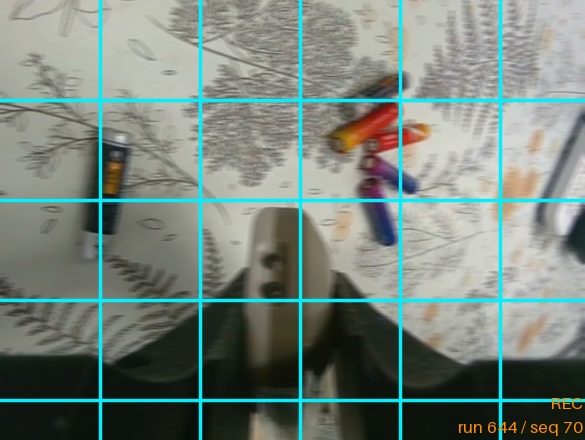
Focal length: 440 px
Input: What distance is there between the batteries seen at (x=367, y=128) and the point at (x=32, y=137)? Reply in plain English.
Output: 14.0 cm or so.
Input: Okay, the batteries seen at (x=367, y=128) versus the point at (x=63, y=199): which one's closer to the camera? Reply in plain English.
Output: The point at (x=63, y=199) is closer.
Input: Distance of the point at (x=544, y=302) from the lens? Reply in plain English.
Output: About 50.2 cm from the camera.
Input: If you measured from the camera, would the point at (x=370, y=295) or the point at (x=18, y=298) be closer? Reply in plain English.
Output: The point at (x=18, y=298) is closer.
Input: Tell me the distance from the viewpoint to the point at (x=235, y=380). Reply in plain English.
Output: It's about 9.0 cm away.
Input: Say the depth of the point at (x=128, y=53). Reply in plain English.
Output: That's 14.2 cm.
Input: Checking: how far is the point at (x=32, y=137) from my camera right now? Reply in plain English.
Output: The camera is 13.1 cm from the point at (x=32, y=137).
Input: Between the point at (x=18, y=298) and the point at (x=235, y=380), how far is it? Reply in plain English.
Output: About 9.0 cm.
